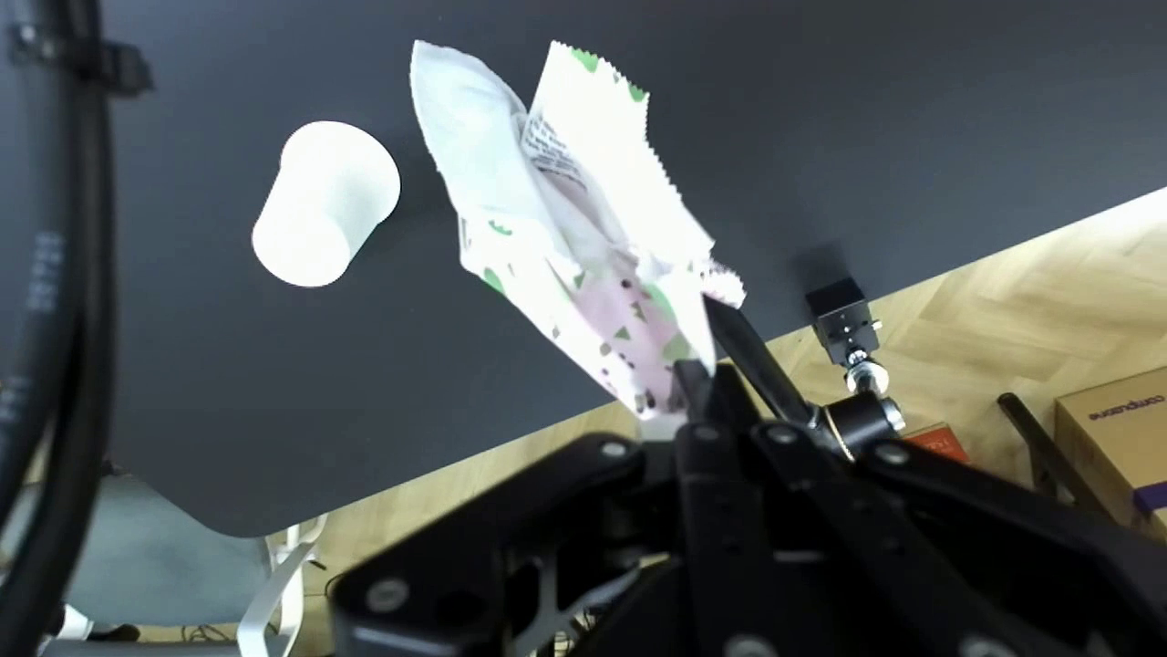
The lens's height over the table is 50.3 cm.
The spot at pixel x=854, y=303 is 3.5 cm above the table.
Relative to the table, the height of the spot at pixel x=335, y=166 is 3.7 cm.
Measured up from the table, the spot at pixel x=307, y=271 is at 11.5 cm.
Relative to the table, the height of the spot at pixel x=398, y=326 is 0.0 cm.
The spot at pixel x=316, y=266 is 11.5 cm above the table.
